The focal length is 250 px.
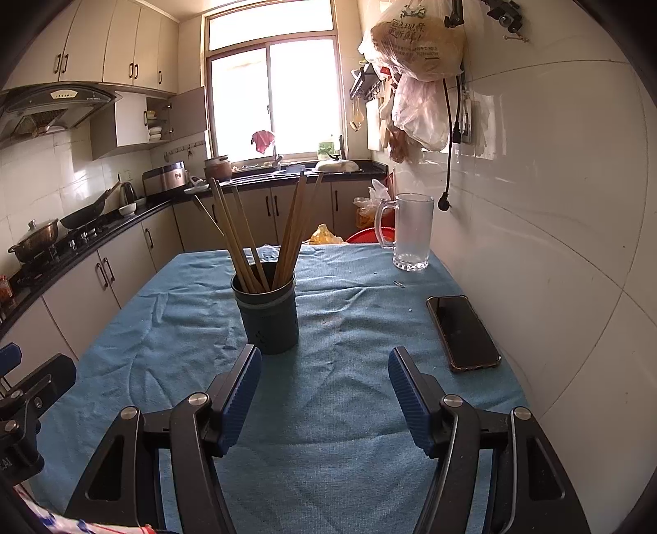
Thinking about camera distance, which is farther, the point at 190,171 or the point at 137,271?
the point at 190,171

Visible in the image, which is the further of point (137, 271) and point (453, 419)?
point (137, 271)

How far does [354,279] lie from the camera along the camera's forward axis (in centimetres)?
49.0

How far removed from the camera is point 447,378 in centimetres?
27.5

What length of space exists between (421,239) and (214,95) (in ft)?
7.404

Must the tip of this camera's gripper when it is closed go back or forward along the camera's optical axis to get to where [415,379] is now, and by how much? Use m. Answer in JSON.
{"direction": "back", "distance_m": 0.041}

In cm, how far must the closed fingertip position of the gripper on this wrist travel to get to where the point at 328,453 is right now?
15.3

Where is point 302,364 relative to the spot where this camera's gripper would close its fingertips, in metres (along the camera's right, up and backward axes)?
(-0.029, -0.068, -0.188)

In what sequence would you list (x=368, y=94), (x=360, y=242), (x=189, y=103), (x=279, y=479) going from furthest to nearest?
(x=189, y=103) > (x=368, y=94) > (x=360, y=242) > (x=279, y=479)

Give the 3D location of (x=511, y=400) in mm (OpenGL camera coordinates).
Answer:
(230, -143, -222)

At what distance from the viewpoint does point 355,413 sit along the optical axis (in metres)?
0.249

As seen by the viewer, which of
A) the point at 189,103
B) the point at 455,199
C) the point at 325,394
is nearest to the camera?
the point at 325,394

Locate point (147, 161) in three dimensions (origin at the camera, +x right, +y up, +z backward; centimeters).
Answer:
(-162.5, 112.7, -168.8)

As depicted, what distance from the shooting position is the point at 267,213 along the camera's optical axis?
1533 mm

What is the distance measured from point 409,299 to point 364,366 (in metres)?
0.172

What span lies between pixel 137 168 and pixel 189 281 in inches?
77.72

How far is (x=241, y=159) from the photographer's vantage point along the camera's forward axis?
1947 mm

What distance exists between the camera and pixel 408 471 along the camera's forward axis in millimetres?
181

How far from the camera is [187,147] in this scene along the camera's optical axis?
1.735m

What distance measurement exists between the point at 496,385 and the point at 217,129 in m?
2.438

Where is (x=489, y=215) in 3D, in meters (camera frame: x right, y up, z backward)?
(0.378, 0.158, -0.474)

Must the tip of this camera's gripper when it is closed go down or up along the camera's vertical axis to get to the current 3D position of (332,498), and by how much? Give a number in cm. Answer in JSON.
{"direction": "down", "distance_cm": 15.5}

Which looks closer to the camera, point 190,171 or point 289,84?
point 289,84

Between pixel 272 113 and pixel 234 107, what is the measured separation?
1.190 ft

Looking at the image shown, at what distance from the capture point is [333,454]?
0.207 m

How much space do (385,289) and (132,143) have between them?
192.2cm

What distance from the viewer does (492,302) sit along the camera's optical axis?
491 millimetres
